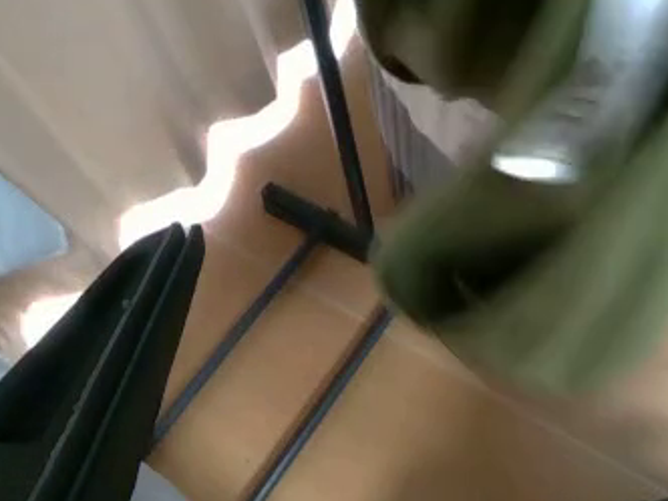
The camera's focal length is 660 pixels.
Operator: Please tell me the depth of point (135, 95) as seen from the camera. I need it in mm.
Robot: Its depth is about 779 mm.
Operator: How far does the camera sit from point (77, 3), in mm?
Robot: Around 675 mm.
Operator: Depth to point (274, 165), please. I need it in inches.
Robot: Depth: 40.7 in.
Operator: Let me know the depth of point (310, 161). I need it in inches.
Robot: Somewhere near 40.6 in.
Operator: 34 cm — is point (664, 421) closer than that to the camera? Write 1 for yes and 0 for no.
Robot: 0
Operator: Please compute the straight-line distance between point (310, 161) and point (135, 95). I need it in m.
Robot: I'd say 0.319 m.
